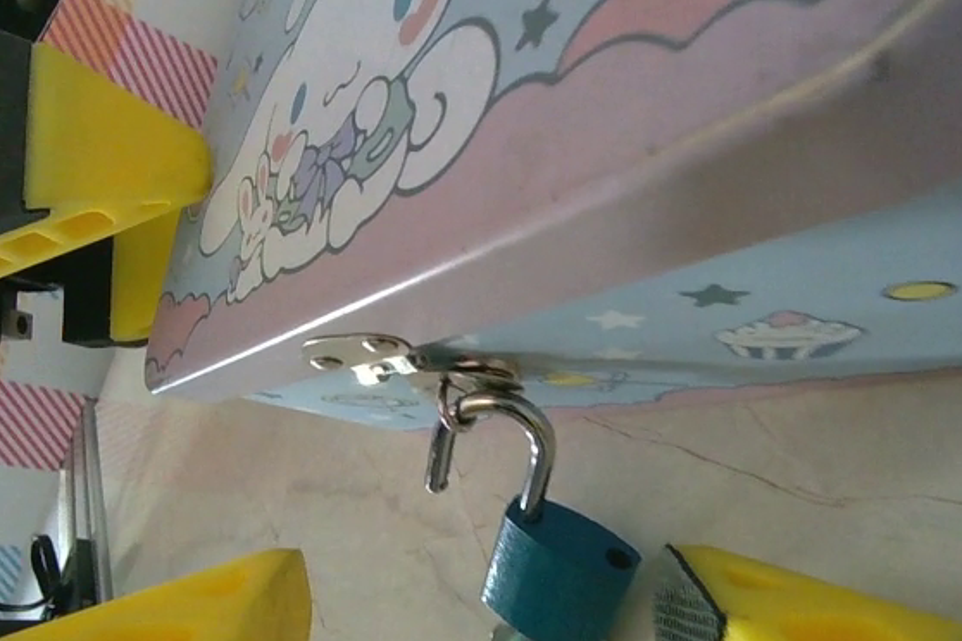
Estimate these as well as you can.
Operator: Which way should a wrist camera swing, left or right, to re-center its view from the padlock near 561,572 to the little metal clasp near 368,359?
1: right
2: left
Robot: 2: left
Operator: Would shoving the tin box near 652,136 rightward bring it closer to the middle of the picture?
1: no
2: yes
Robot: 1: no
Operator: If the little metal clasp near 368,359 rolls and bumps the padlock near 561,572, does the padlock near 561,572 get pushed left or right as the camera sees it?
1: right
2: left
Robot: 1: right
